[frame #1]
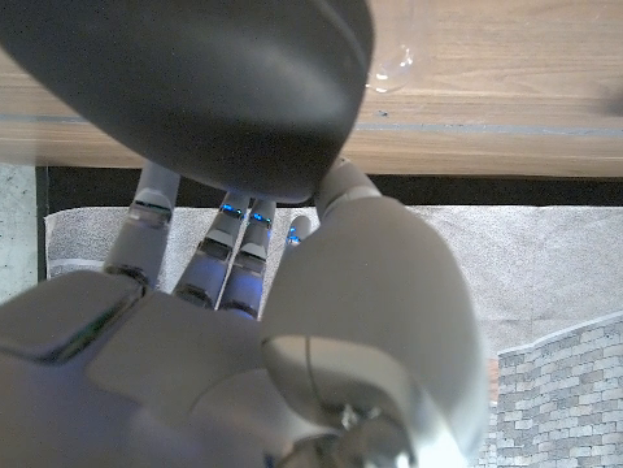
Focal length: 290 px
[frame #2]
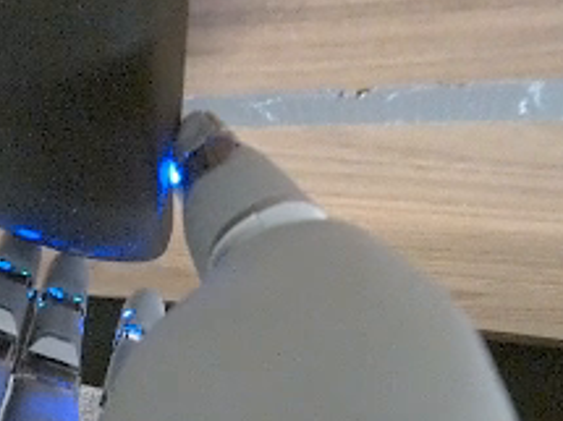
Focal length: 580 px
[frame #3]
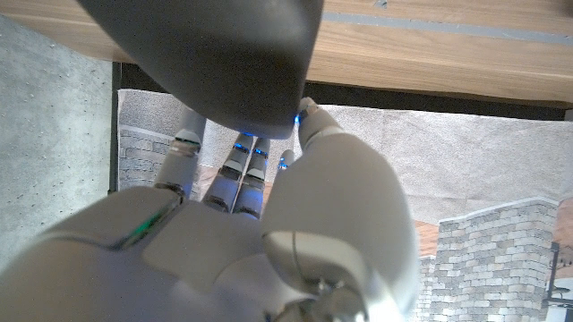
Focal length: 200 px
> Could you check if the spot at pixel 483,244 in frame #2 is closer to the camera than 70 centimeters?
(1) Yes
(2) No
1
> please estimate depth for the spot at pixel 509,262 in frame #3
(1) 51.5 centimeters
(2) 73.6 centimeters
1
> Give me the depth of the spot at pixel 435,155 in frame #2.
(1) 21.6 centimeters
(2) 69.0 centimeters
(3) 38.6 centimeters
1
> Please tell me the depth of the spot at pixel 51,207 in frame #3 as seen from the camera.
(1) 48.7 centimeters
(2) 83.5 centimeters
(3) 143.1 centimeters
1
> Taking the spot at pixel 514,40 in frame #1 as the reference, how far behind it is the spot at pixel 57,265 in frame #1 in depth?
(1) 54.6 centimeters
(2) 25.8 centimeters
2
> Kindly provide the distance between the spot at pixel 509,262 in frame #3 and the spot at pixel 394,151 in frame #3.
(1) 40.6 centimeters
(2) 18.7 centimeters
1
